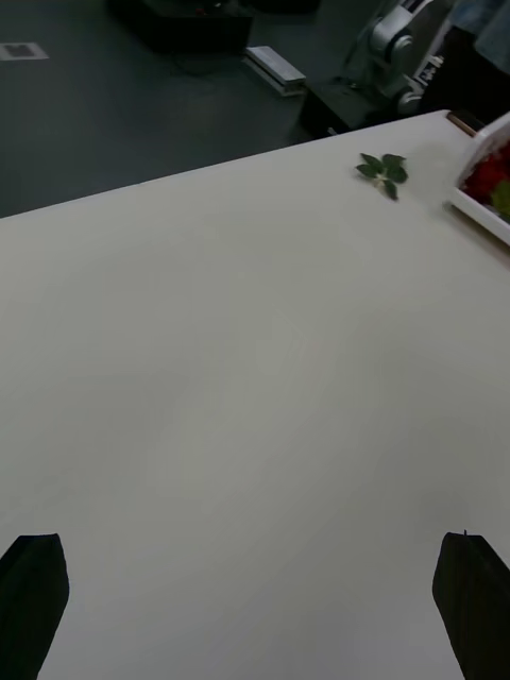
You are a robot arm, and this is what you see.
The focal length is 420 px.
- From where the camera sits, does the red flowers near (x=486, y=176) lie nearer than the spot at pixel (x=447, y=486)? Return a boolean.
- false
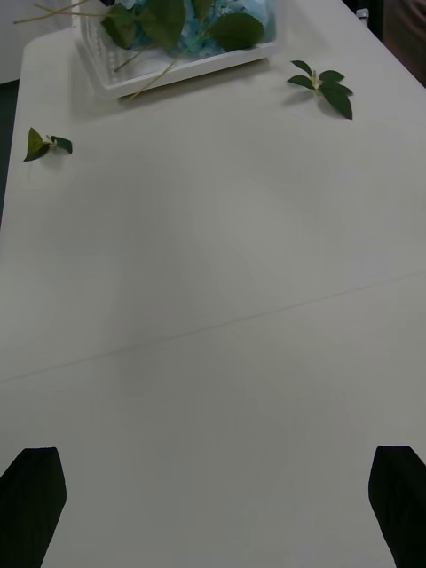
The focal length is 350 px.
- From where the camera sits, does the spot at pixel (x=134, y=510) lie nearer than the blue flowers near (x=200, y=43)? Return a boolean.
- true
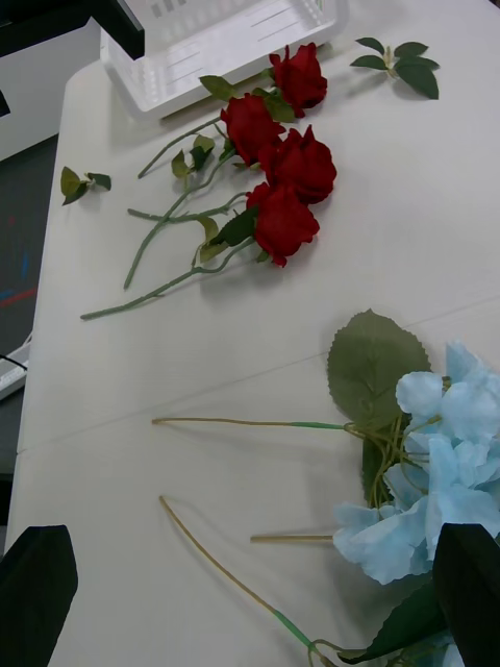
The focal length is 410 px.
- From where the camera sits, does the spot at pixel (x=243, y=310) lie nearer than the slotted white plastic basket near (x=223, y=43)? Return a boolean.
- true
